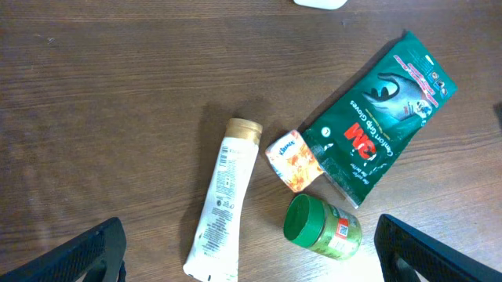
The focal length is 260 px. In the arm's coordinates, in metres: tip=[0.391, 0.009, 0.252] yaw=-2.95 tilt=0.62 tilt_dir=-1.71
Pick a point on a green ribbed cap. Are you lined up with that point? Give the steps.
Green ribbed cap: pixel (303, 222)
Where the gripper would land, going straight down: (207, 189)
Offset right in the image ≈ 0.117 m
Offset up in the image ≈ -0.039 m
Image right, in the arm's axes = (cos(yaw), sin(yaw)) = (cos(-2.95), sin(-2.95)) = (-0.982, -0.190)
Image up, in the arm's axes = (-sin(yaw), cos(yaw)) = (0.190, -0.982)
Move = offset right × image right + offset up × image up = 0.117 × (-0.982, -0.190) + (-0.039) × (0.190, -0.982) = (-0.122, 0.016) m
Goal = tip + move = (0.391, 0.009) + (-0.122, 0.016) = (0.269, 0.025) m
Length of the move = √((-0.122)² + 0.016²) = 0.123 m
Lined up (within 0.02 m)? 0.123 ≥ 0.02, so no
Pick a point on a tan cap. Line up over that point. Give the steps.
Tan cap: pixel (243, 128)
Where the gripper would land, going straight down: (207, 189)
Offset right in the image ≈ 0.040 m
Offset up in the image ≈ 0.077 m
Image right, in the arm's axes = (cos(yaw), sin(yaw)) = (cos(-2.95), sin(-2.95)) = (-0.982, -0.190)
Image up, in the arm's axes = (-sin(yaw), cos(yaw)) = (0.190, -0.982)
Move = offset right × image right + offset up × image up = 0.040 × (-0.982, -0.190) + 0.077 × (0.190, -0.982) = (-0.025, -0.083) m
Goal = tip + move = (0.391, 0.009) + (-0.025, -0.083) = (0.366, -0.074) m
Length of the move = √((-0.025)² + (-0.083)²) = 0.087 m
Already lined up (within 0.02 m)? 0.087 ≥ 0.02, so no
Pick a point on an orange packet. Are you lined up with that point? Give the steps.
Orange packet: pixel (292, 159)
Where the gripper would land, going straight down: (207, 189)
Offset right in the image ≈ 0.113 m
Offset up in the image ≈ 0.041 m
Image right, in the arm's axes = (cos(yaw), sin(yaw)) = (cos(-2.95), sin(-2.95)) = (-0.982, -0.190)
Image up, in the arm's axes = (-sin(yaw), cos(yaw)) = (0.190, -0.982)
Move = offset right × image right + offset up × image up = 0.113 × (-0.982, -0.190) + 0.041 × (0.190, -0.982) = (-0.103, -0.062) m
Goal = tip + move = (0.391, 0.009) + (-0.103, -0.062) = (0.288, -0.053) m
Length of the move = √((-0.103)² + (-0.062)²) = 0.120 m
Lined up (within 0.02 m)? 0.120 ≥ 0.02, so no
